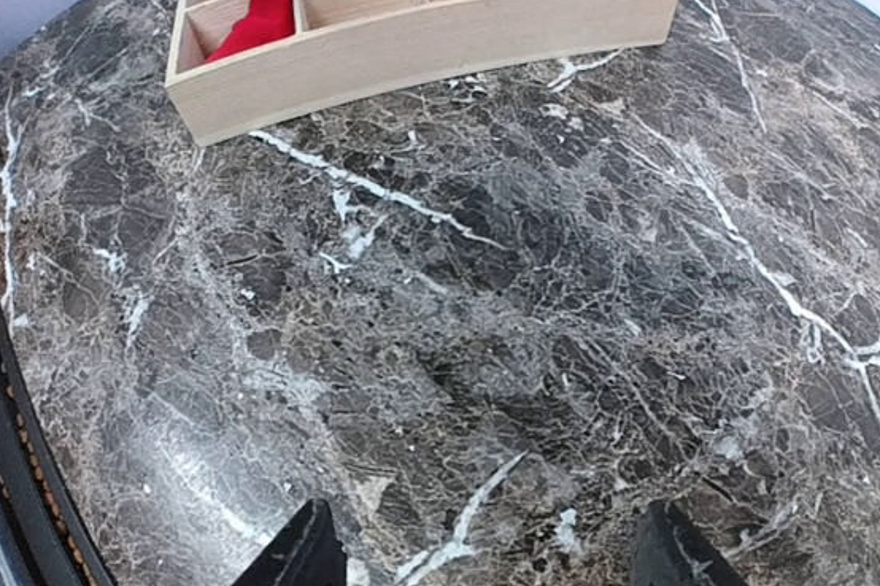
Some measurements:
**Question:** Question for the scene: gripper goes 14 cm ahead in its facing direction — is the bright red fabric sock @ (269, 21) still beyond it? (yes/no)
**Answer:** Yes

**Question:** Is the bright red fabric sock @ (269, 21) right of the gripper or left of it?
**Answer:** left

